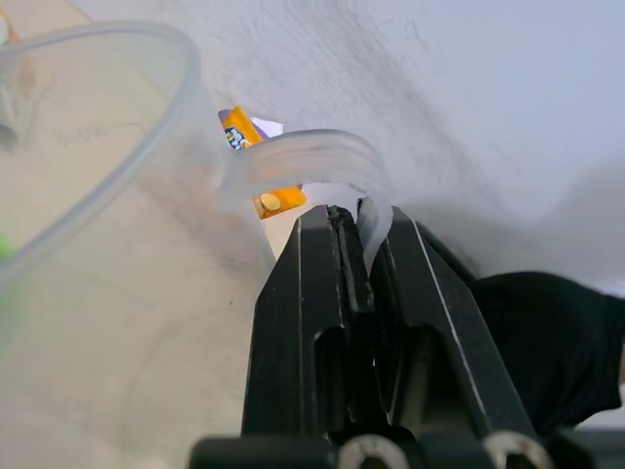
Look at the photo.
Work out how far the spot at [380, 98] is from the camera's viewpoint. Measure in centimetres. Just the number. 56.9
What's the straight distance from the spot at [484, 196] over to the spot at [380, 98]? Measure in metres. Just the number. 0.268
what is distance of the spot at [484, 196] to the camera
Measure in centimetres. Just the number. 67.6
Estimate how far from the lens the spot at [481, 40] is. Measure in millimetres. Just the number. 518
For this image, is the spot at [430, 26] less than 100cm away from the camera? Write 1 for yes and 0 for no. 1
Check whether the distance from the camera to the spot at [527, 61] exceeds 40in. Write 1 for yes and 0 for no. 0
